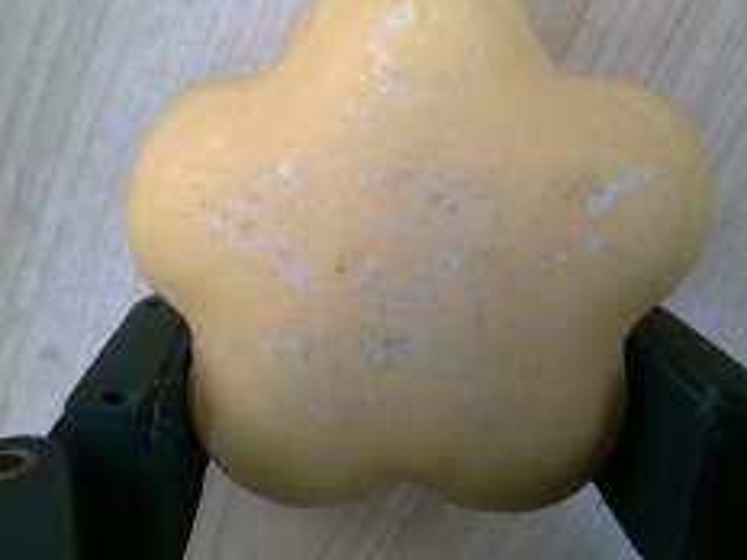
> Not the length, the width: how wide is the flower-shaped orange soap, in millimeters? Tell me briefly.
60 millimetres, roughly.
